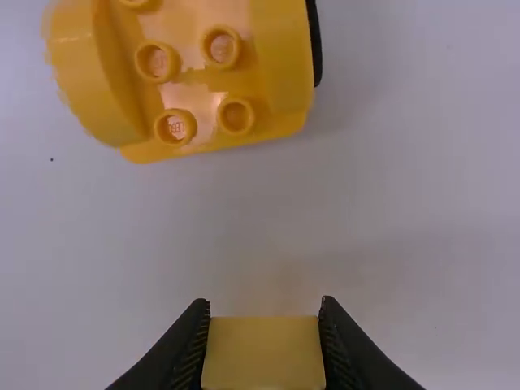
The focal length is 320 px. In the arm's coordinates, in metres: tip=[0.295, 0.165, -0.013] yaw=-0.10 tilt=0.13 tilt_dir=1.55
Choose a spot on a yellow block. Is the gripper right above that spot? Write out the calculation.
Yellow block: pixel (264, 354)
Spot straight below the gripper: (263, 315)
Offset right in the image: about 0.000 m
Offset up in the image: about -0.001 m
Image right, in the arm's axes = (cos(yaw), sin(yaw)) = (cos(-0.10), sin(-0.10)) = (0.995, -0.100)
Image up, in the arm's axes = (-sin(yaw), cos(yaw)) = (0.100, 0.995)
Move = offset right * image right + offset up * image up = 0.000 * (0.995, -0.100) + (-0.001) * (0.100, 0.995) = (0.000, -0.001) m
Target = tip + move = (0.295, 0.165) + (0.000, -0.001) = (0.295, 0.164) m
Length of the move = sqrt(0.000^2 + (-0.001)^2) = 0.001 m
Lined up (within 0.02 m)? 0.001 < 0.02, so yes
